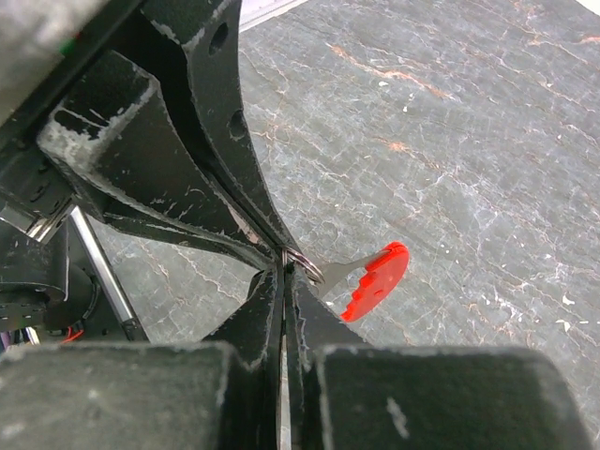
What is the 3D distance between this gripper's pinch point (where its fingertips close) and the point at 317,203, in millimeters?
289

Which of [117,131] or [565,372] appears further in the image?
[565,372]

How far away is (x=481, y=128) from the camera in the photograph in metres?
0.477

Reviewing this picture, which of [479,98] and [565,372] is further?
[479,98]

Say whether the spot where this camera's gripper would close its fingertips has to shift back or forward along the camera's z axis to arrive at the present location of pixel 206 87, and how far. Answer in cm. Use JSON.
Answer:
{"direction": "back", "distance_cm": 5.6}

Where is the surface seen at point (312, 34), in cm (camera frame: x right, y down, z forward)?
(1.7, -25.7, 54.6)

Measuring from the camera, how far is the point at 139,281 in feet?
1.306

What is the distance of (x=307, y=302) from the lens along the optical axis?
104 mm

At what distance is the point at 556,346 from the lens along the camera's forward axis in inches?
14.64

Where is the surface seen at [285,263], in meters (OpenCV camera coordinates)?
(-0.005, 0.014, 0.143)

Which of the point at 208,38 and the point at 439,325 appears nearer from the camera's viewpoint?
the point at 208,38

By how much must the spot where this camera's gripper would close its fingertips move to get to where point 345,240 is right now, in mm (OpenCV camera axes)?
(52, -1, 268)

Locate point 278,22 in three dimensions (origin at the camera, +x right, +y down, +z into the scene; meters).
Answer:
(-0.029, -0.280, 0.557)

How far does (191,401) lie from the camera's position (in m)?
0.031

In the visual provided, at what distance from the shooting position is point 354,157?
0.461 metres

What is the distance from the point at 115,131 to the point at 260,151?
0.401 m

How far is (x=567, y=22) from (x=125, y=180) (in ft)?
2.201

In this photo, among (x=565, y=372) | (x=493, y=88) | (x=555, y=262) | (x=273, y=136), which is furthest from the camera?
(x=493, y=88)

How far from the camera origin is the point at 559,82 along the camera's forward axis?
1.666 ft

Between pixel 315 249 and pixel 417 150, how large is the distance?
0.555 feet

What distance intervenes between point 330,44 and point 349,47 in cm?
2.5

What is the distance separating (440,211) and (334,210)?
0.112 metres

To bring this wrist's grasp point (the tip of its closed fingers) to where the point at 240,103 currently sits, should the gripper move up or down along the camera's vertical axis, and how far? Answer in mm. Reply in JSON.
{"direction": "up", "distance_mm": 51}

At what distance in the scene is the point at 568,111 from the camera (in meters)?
0.488

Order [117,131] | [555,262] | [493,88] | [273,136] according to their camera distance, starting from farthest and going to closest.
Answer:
1. [493,88]
2. [273,136]
3. [555,262]
4. [117,131]

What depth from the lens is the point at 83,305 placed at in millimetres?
359

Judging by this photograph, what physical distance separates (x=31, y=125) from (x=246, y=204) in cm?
7.3
